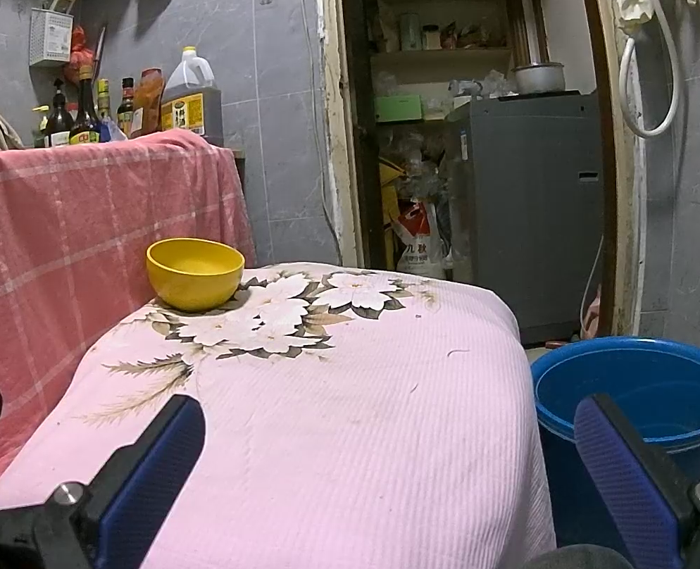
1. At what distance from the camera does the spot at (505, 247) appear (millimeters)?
1304 millimeters.
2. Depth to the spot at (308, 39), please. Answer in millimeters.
887 millimeters.
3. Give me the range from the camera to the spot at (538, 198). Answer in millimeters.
1249 millimeters.
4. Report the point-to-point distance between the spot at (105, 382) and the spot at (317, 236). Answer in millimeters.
699 millimeters.
